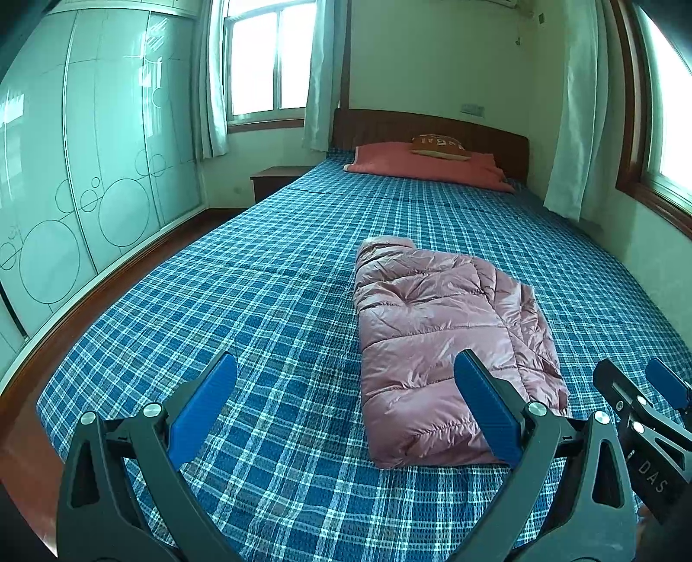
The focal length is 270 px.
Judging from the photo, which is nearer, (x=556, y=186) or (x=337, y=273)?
(x=337, y=273)

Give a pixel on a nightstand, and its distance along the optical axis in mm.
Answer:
(277, 177), 1641 mm

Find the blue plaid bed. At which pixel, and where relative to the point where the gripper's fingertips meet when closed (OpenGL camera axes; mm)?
[268,281], offset (-137, 34, -332)

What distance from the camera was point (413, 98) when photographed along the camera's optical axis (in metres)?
1.499

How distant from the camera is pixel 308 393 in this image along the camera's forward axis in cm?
28.0

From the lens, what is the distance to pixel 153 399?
0.788 ft

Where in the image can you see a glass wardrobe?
(86, 173)

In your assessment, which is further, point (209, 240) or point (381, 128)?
point (381, 128)

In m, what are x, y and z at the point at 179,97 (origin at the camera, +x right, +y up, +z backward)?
(-1.369, 1.512, -1.479)

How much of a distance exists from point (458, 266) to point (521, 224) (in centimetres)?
69.5

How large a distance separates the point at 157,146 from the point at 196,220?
0.794 metres

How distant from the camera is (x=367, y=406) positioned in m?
0.217

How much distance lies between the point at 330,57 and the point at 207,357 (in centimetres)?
185.8

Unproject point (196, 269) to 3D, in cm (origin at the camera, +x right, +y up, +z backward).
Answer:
(-31.0, 2.5, -49.1)

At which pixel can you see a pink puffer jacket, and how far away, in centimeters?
[450, 341], 26.0 centimeters

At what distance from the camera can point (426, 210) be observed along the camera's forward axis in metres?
0.850

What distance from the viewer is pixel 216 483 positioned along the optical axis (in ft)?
0.578

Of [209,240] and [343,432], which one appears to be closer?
[343,432]

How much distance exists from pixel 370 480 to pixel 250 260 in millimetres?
458

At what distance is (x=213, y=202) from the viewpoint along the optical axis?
2.182m

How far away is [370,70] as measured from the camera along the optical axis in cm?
144.5
